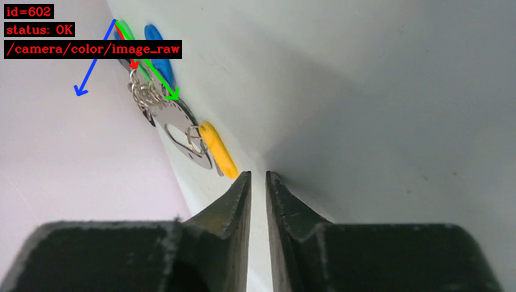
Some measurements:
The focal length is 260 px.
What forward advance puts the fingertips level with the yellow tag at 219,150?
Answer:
34 mm.
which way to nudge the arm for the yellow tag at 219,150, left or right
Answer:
Left.
